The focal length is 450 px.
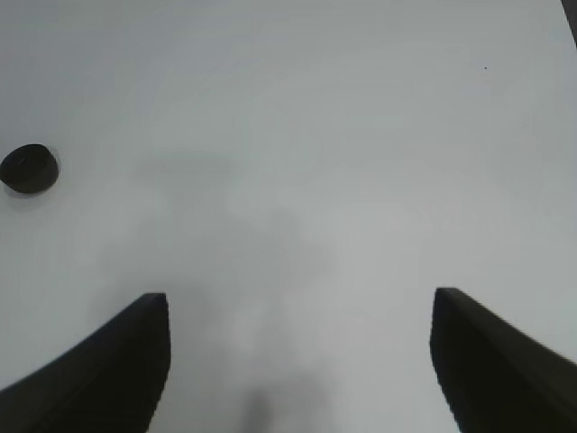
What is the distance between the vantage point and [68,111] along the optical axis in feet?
1.54

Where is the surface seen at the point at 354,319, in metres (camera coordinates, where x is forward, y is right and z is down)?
(0.341, 0.050, 0.090)

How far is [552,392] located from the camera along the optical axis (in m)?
0.07

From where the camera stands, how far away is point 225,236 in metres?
0.38

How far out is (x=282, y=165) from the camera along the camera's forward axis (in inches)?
16.48

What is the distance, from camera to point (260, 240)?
14.93 inches

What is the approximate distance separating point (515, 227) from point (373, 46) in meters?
0.25

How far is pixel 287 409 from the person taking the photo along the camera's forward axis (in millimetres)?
311

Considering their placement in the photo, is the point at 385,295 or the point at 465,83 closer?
the point at 385,295

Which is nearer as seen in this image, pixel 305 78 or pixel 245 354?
pixel 245 354

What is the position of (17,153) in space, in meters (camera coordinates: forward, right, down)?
(0.394, -0.234, -0.041)

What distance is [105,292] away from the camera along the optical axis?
0.36 meters

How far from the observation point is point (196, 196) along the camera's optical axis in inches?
15.93

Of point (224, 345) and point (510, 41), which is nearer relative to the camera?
point (224, 345)

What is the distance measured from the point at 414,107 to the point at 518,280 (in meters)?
0.19

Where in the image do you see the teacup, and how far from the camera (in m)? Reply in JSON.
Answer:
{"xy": [29, 170], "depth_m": 0.390}

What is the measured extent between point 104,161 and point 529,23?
0.48 metres

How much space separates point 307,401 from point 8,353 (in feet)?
0.74
